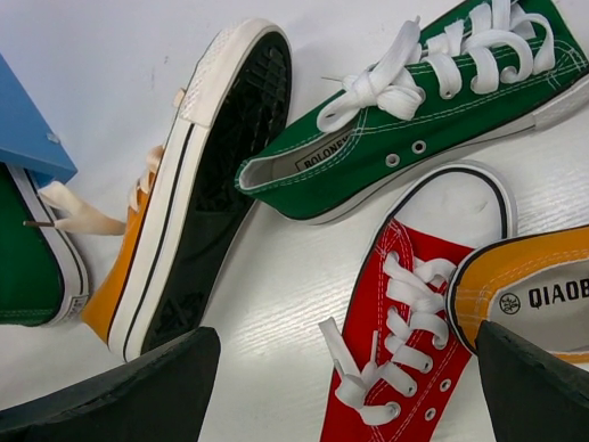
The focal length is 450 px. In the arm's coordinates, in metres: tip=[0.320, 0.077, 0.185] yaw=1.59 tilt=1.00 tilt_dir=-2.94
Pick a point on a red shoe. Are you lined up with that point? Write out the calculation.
Red shoe: pixel (389, 376)
Spot straight below the gripper: (405, 329)
Error right in the picture ~ -0.006 m
Error up in the picture ~ -0.024 m
Picture right, in the arm's axes = (cos(yaw), sin(yaw)) = (cos(1.59), sin(1.59)) = (-0.019, 1.000)
Picture up, in the arm's axes = (-sin(yaw), cos(yaw)) = (-1.000, -0.019)
Move = error right * picture right + error up * picture up = -0.006 * (-0.019, 1.000) + (-0.024) * (-1.000, -0.019) = (0.024, -0.006) m
New position = tip + move = (0.320, 0.077) + (0.024, -0.006) = (0.344, 0.071) m
Length of the move = sqrt(0.024**2 + (-0.006)**2) = 0.025 m
Lined up (within 0.02 m)? 0.025 >= 0.02, so no
